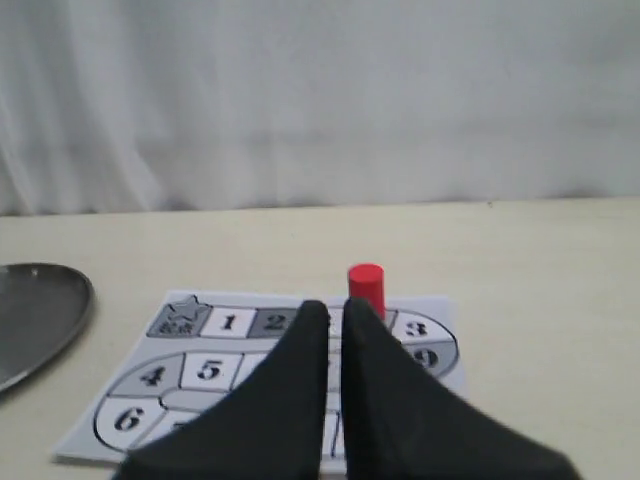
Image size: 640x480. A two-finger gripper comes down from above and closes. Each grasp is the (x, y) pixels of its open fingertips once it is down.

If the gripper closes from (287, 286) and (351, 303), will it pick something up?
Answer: No

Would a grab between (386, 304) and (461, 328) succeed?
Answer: No

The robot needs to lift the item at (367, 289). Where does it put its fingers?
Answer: [[337, 301], [395, 299]]

